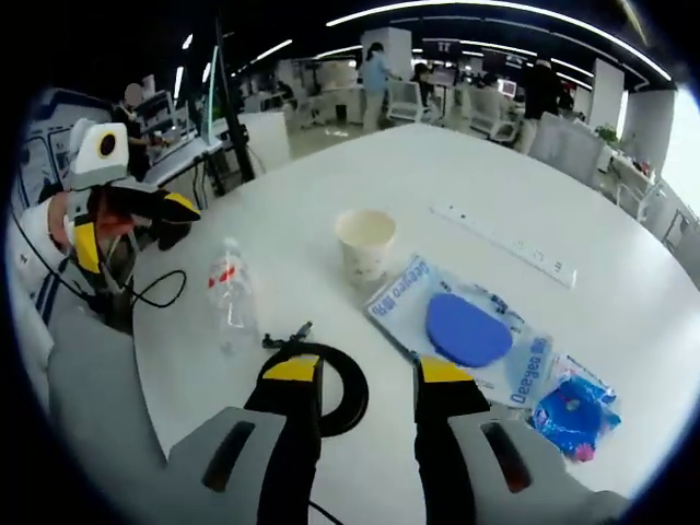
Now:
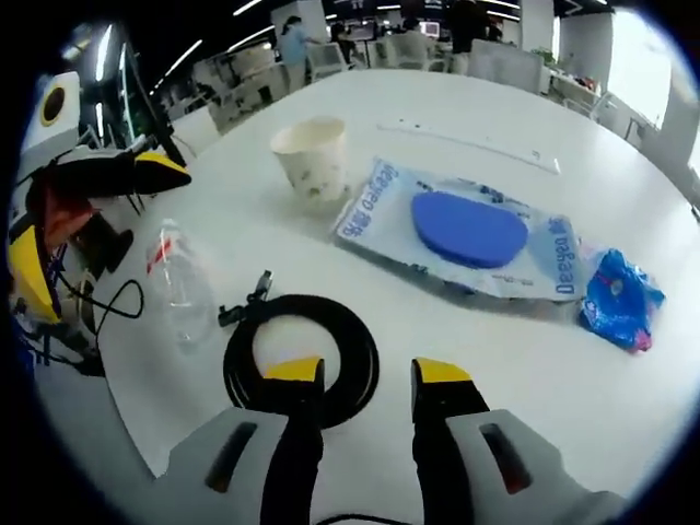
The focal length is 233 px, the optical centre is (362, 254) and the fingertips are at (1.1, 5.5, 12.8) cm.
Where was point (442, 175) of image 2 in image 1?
[463, 279]
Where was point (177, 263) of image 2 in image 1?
[237, 288]
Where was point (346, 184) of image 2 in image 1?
[384, 271]
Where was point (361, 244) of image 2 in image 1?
[381, 323]
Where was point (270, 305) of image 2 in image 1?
[305, 346]
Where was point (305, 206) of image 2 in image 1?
[350, 278]
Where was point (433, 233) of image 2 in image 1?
[436, 330]
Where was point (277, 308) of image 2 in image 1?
[308, 349]
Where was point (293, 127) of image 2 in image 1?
[353, 213]
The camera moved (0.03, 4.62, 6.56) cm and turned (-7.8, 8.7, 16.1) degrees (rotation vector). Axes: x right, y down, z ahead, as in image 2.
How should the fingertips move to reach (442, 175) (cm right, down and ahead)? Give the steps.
Same point in image 1: (463, 279)
Lens distortion: too large to triangulate
Depth ≈ 22.4 cm
Right of the camera ≈ 8.4 cm
Down from the camera ≈ -8.3 cm
From the fingertips = (right, down, depth) - fingertips = (8.4, -8.3, 22.4) - (1.1, 5.5, 12.8) = (7.3, -13.8, 9.6) cm
Between the fingers? no
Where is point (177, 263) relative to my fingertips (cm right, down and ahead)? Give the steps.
Same point in image 1: (237, 288)
Lens distortion: too large to triangulate
Depth ≈ 16.3 cm
Right of the camera ≈ -17.0 cm
Down from the camera ≈ 0.8 cm
From the fingertips = (right, down, depth) - fingertips = (-17.0, 0.8, 16.3) - (1.1, 5.5, 12.8) = (-18.1, -4.7, 3.5) cm
Between the fingers? no
